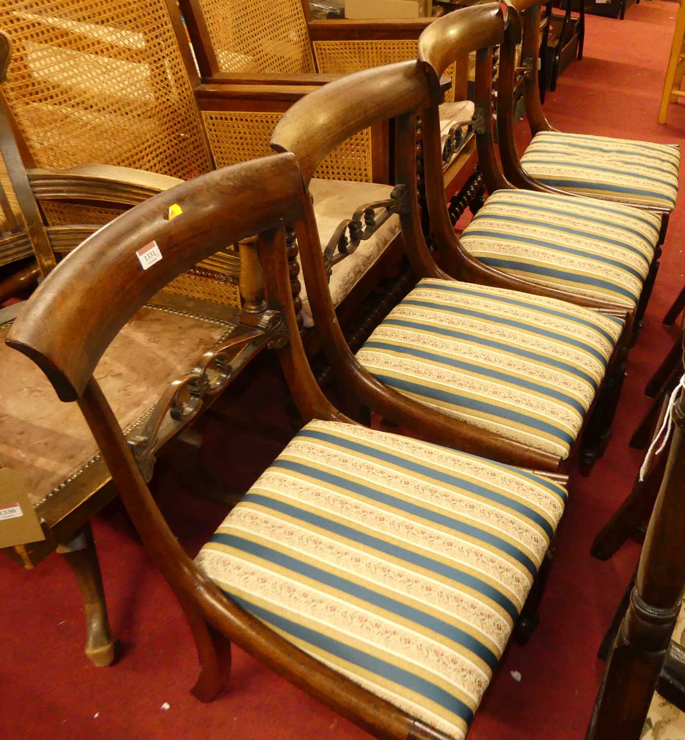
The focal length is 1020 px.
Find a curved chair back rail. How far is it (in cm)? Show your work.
Location: (137, 283)
Edges: (23, 352), (292, 157)
Apparent size = √((292 − 23)² + (352 − 157)²) = 332 px
True size ≈ 42.0 cm
Depth = focal length × true size / apparent size = 1020 × 42.0 / 332 = 129.0 cm
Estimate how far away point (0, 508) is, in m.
1.368
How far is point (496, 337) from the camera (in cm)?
176.8
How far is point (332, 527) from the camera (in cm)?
144.5
